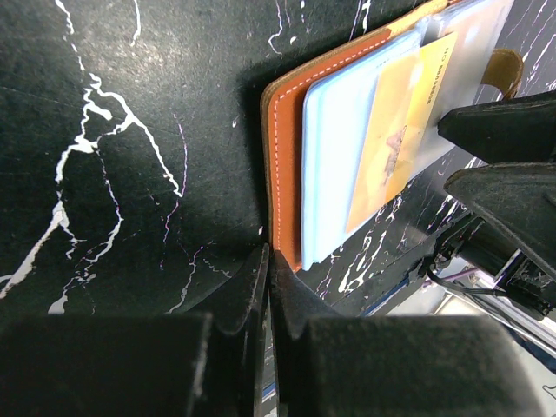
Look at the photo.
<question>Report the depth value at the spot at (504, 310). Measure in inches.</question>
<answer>approximately 26.3 inches</answer>
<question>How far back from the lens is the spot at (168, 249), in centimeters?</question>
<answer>approximately 11.1 centimeters</answer>
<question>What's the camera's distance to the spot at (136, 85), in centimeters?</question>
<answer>approximately 7.6 centimeters</answer>
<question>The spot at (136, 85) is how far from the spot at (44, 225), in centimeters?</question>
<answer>approximately 3.9 centimeters</answer>
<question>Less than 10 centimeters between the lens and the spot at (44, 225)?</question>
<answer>yes</answer>
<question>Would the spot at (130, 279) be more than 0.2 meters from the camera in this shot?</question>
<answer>no</answer>
